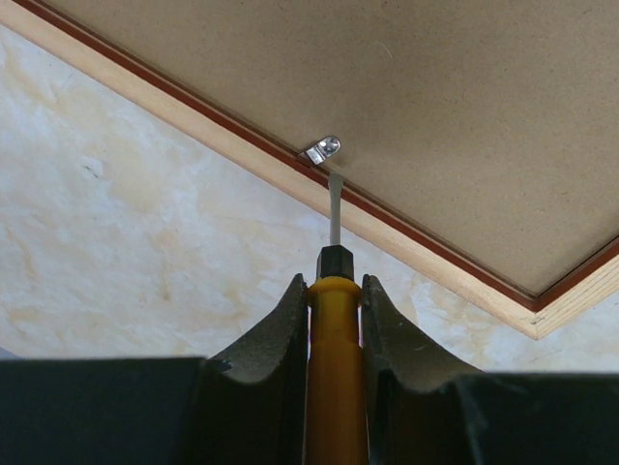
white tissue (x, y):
Not in frame
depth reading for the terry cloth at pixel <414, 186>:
Terry cloth not found
the small metal clip at pixel <320, 149> depth:
185 millimetres
depth order point <93, 256> vs point <440, 336> - farther:
Point <93, 256>
the yellow-handled screwdriver at pixel <336, 368> → point <356, 62> length:
114 millimetres
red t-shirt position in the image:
No red t-shirt visible
